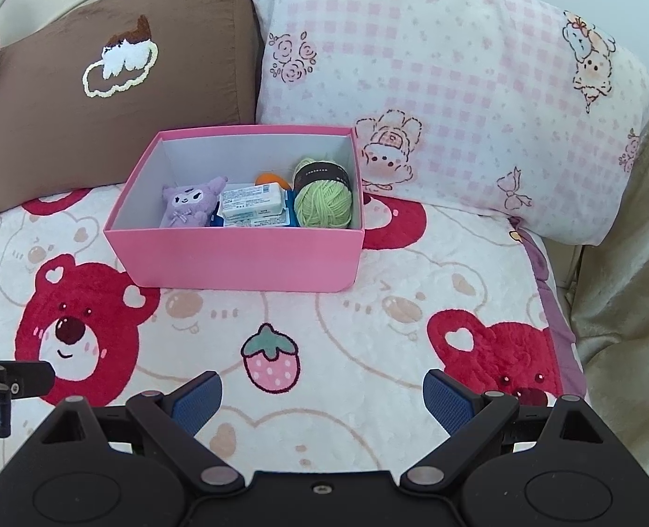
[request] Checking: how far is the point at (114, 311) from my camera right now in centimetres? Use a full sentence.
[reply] Along the camera's viewing axis, the point at (114, 311) is 38 centimetres out.
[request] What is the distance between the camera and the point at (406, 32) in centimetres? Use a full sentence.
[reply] From where the picture was taken, the point at (406, 32) is about 37 centimetres away.
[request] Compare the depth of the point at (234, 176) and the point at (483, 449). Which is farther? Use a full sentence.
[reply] Of the point at (234, 176) and the point at (483, 449), the camera is farther from the point at (234, 176).
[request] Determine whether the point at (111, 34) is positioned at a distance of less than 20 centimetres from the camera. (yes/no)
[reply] No.
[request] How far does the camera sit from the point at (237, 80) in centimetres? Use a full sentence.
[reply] Looking through the camera, the point at (237, 80) is about 44 centimetres away.
